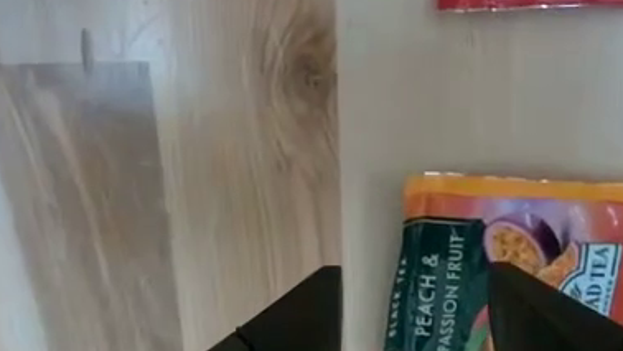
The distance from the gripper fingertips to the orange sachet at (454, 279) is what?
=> Around 3.7 centimeters
